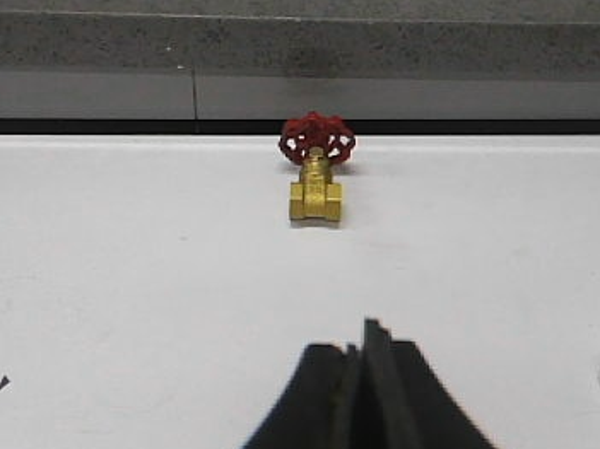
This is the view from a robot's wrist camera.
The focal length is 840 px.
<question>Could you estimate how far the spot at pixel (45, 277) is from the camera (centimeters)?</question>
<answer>50.5 centimeters</answer>
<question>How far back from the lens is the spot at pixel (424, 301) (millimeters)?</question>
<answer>490 millimeters</answer>
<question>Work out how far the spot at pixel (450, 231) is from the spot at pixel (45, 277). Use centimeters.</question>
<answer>25.0 centimeters</answer>
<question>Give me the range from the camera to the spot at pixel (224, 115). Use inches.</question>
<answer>24.5 inches</answer>
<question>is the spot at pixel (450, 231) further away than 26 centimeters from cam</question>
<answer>Yes</answer>
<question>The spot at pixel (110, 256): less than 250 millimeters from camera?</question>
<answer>No</answer>
